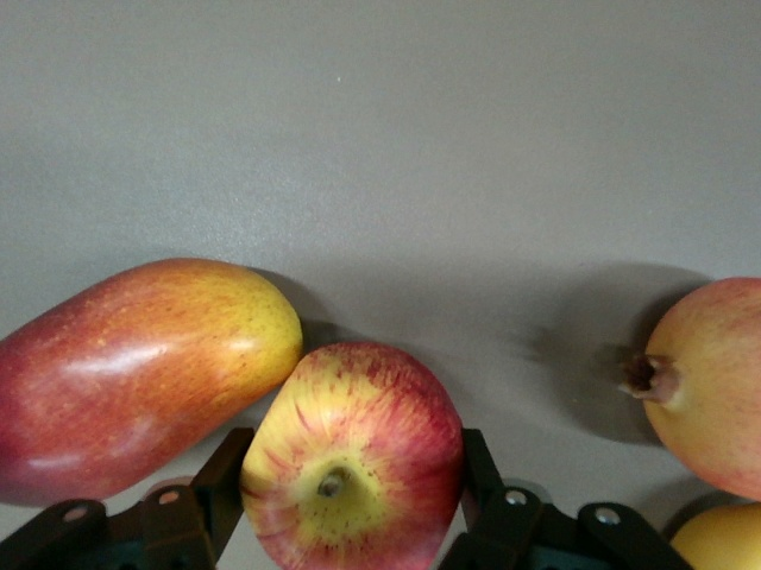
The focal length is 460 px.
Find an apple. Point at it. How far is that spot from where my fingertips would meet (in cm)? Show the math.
Where the fingertips would meet: pixel (355, 464), depth ≈ 16.4 cm
Apple: pixel (352, 472), depth ≈ 12.7 cm
Ahead = object depth − fingertip depth = 12.7 − 16.4 = -3.7 cm
Right of the fingertips ≈ 0.2 cm
Down from the fingertips ≈ -1.2 cm
Distance = √(ahead² + right² + down²) = √((-3.7)² + 0.2² + (-1.2)²) = 3.9 cm
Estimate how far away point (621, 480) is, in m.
0.190
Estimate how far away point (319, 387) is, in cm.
13.2
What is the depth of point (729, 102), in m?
0.185
